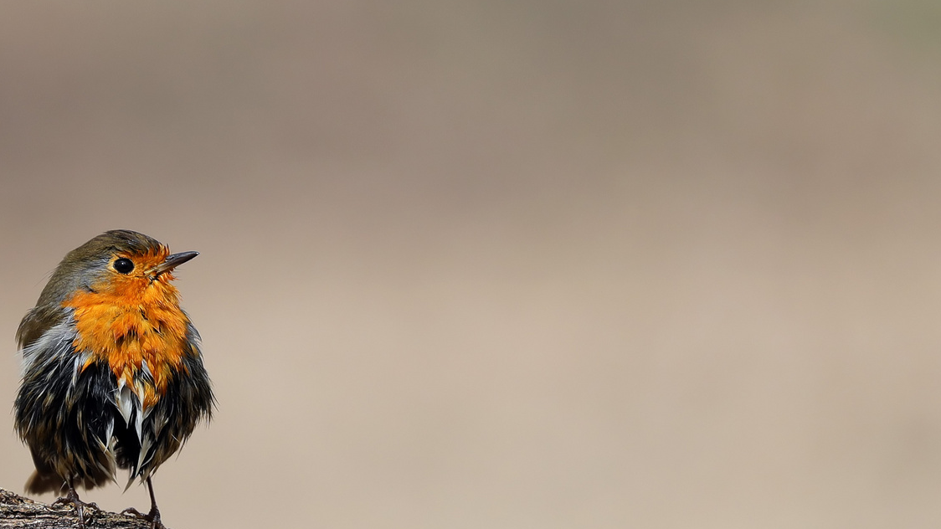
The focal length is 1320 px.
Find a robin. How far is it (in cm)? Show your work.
Position in the image: (110, 370)
Edge pixels: (82, 525), (126, 229)
Size in the image = √((126 − 82)² + (525 − 229)²) = 299 px
True size ≈ 11.5 cm
Distance = focal length × true size / size in the image = 1320 × 11.5 / 299 = 50.8 cm
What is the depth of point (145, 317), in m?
0.512
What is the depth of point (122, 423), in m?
0.500
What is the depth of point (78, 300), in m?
0.514
